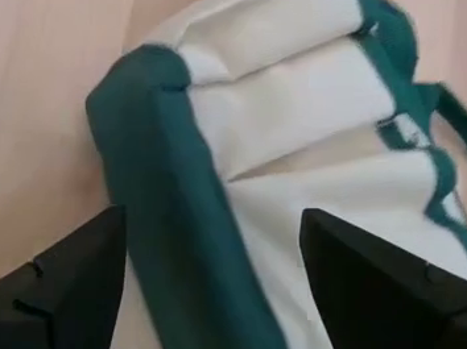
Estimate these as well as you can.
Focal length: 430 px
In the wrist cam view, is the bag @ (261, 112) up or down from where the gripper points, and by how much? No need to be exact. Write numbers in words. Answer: Two centimetres up
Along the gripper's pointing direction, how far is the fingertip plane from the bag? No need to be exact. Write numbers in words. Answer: Five centimetres
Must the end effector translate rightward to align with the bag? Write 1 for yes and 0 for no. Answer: 1
